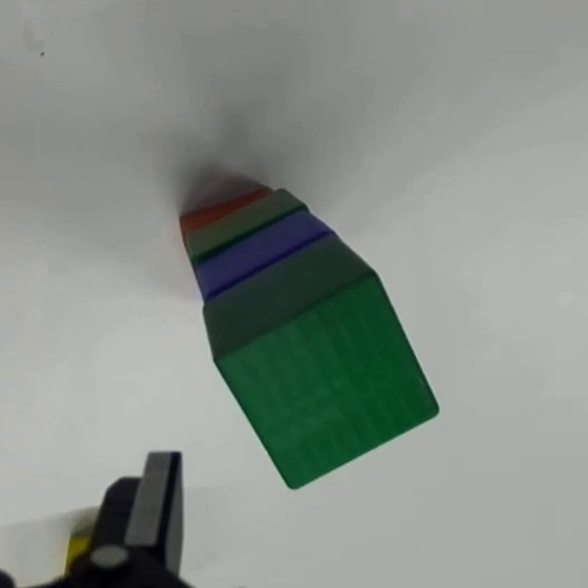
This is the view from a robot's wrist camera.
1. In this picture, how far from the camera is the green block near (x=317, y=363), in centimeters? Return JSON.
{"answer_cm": 20.8}
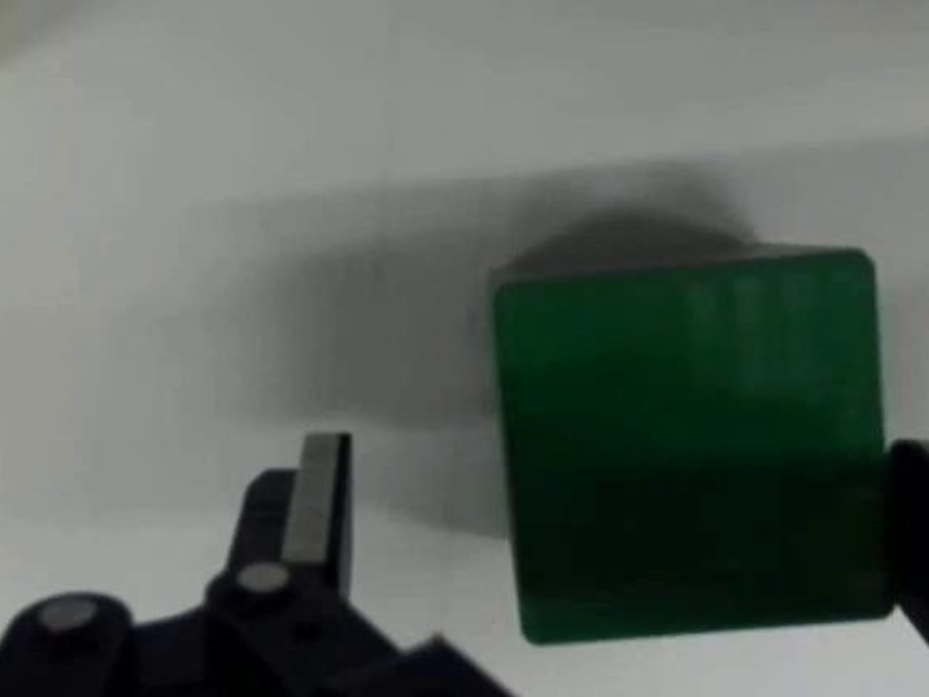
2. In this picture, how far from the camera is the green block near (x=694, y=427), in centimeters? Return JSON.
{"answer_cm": 14.8}
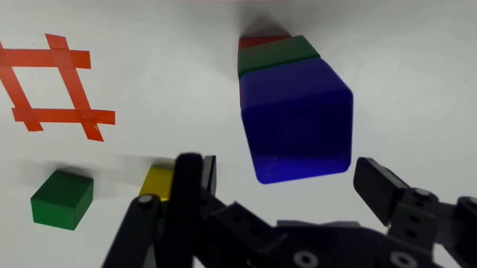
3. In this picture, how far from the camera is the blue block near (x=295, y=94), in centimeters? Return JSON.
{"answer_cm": 12.0}
